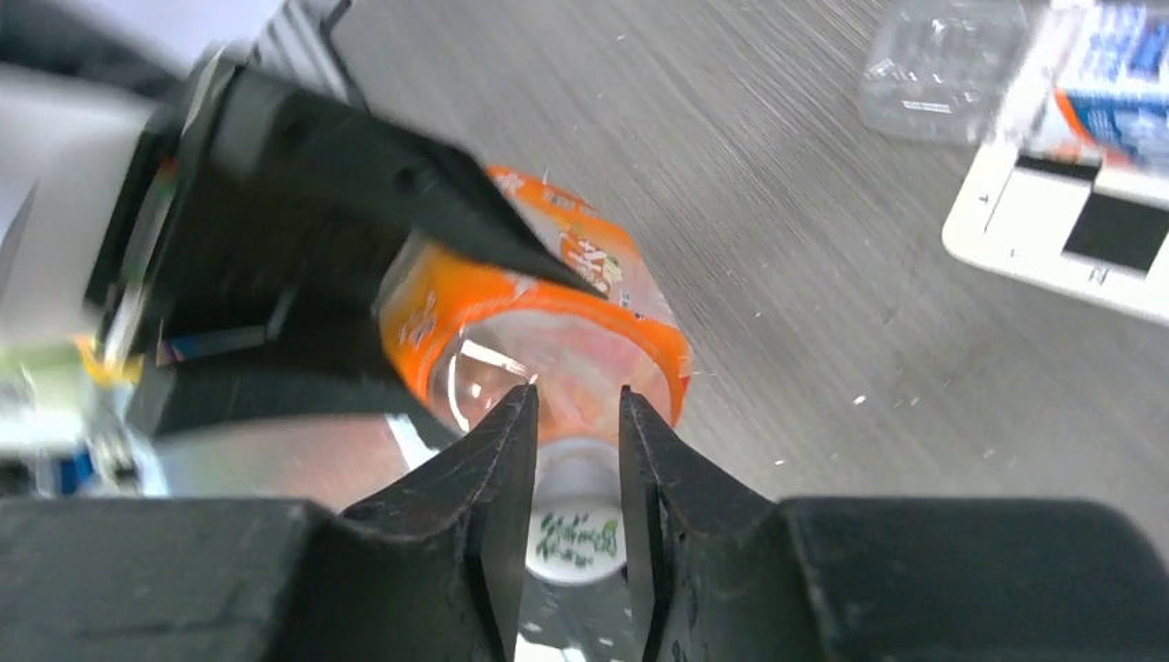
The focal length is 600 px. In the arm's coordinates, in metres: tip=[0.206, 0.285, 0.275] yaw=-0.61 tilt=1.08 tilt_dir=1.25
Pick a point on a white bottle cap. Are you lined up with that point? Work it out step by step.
White bottle cap: pixel (574, 530)
Where the gripper would land, going straight down: (603, 400)
Gap right in the image ≈ 0.004 m
Gap up in the image ≈ -0.030 m
Image right, in the arm's axes = (cos(yaw), sin(yaw)) = (cos(-0.61), sin(-0.61)) = (0.820, -0.573)
Image up, in the arm's axes = (-sin(yaw), cos(yaw)) = (0.573, 0.820)
Move = gap right × image right + gap up × image up = 0.004 × (0.820, -0.573) + (-0.030) × (0.573, 0.820) = (-0.014, -0.027) m
Target = tip + move = (0.206, 0.285) + (-0.014, -0.027) = (0.192, 0.258) m
Distance to move = √((-0.014)² + (-0.027)²) = 0.030 m
Lined up (within 0.02 m)? 0.030 ≥ 0.02, so no
